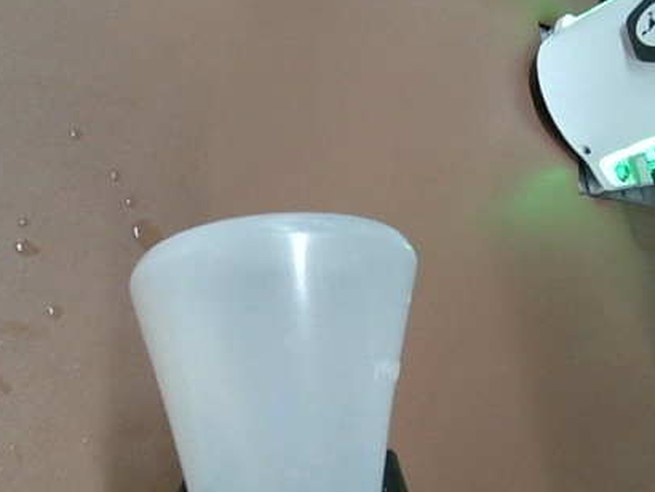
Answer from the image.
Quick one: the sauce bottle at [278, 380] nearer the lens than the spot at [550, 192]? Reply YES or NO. YES.
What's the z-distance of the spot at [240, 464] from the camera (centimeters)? 12.0 cm.
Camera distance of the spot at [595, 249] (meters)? 0.553 m.
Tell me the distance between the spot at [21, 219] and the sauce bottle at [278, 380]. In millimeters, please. 218 mm.
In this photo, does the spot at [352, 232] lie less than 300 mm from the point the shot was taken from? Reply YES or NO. YES.
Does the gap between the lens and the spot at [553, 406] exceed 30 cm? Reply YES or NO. YES.
